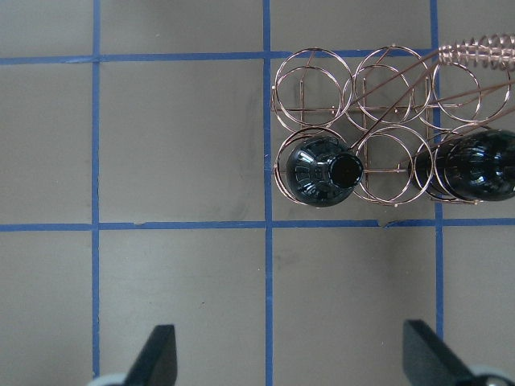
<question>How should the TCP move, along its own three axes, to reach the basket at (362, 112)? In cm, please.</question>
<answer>13.1 right; 13.8 up; 37.5 forward</answer>
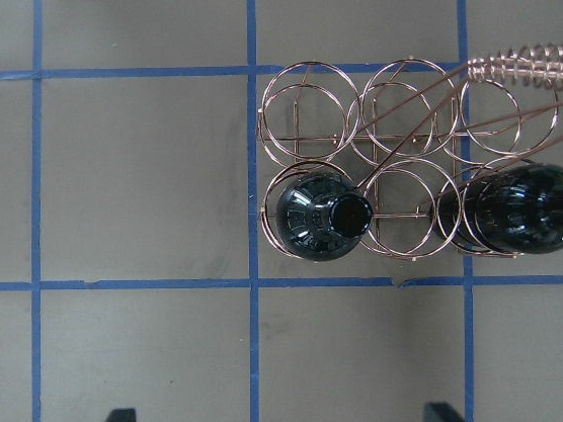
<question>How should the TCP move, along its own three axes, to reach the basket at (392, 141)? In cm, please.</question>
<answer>15.4 right; 13.8 up; 37.5 forward</answer>
